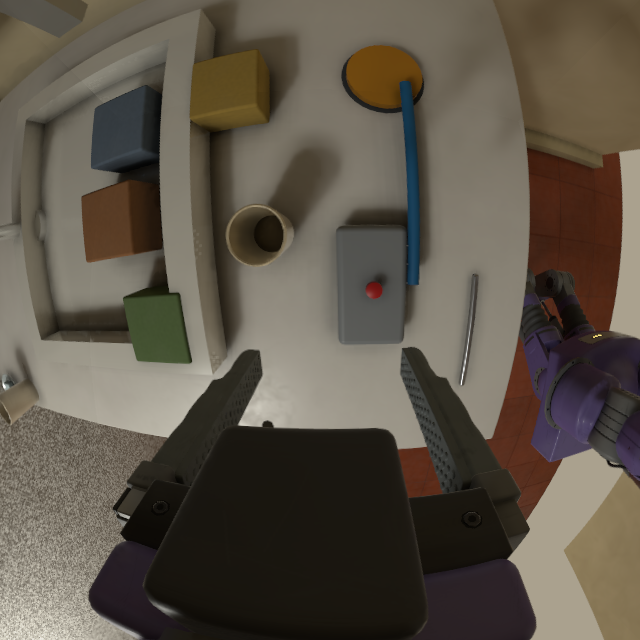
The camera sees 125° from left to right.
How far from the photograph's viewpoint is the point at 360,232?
0.304 metres

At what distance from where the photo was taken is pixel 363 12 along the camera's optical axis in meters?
0.233

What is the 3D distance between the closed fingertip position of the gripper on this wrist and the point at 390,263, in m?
0.183

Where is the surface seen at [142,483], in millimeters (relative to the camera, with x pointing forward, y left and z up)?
(64, 50, -46)

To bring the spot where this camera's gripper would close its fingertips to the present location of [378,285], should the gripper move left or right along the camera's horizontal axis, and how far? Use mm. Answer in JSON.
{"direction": "right", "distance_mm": 56}

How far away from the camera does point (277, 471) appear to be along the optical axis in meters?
0.038

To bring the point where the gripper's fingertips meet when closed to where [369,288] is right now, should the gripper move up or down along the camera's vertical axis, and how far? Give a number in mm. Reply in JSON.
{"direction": "up", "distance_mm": 58}

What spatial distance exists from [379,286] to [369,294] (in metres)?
0.014

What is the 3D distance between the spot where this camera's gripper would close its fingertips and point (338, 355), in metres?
0.216

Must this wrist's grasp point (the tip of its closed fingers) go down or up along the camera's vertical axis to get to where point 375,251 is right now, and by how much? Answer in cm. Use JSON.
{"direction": "up", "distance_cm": 9.9}

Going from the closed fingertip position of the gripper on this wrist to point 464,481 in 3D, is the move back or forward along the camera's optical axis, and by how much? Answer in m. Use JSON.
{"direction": "back", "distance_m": 0.100}

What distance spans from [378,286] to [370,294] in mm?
12

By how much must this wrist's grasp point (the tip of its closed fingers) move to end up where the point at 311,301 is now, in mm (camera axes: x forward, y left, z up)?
(194, 17, 47)

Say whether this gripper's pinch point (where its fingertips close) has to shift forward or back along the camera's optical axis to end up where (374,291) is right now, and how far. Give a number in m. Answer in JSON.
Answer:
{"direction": "forward", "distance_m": 0.141}

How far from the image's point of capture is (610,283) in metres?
1.129

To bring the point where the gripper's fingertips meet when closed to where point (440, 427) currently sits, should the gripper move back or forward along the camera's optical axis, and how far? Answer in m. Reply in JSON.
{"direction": "back", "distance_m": 0.075}

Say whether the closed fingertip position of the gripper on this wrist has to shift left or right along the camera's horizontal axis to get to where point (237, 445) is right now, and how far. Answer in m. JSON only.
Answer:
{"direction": "left", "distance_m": 0.020}

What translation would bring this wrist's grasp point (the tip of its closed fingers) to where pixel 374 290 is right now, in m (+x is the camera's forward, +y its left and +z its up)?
(0.140, -0.052, 0.056)

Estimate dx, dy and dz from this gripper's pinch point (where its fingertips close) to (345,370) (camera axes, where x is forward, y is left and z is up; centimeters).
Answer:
(22.0, -2.8, -4.3)

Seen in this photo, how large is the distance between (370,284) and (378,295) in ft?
0.049
